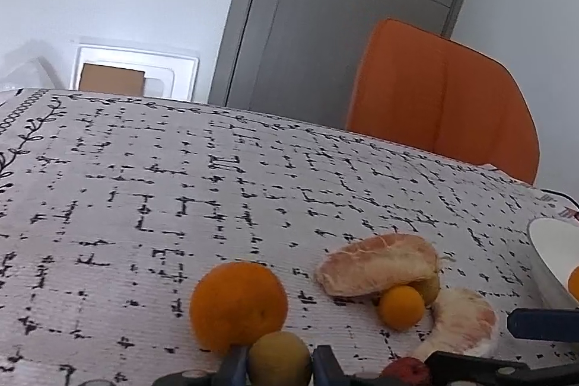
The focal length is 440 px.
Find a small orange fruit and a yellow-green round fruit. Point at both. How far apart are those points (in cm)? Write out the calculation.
Small orange fruit: at (238, 303), depth ≈ 17.2 cm
Yellow-green round fruit: at (278, 359), depth ≈ 14.2 cm
Gap in the image plane ≈ 2.2 cm
Depth gap = 17.2 − 14.2 = 3.0 cm
Total distance = √(gap in the image plane² + depth gap²) = √(2.2² + 3.0²) = 3.7 cm
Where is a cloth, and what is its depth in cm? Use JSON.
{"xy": [41, 260], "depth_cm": 19.7}
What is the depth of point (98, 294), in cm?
19.2
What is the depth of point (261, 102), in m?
1.643
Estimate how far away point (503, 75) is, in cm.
80.4
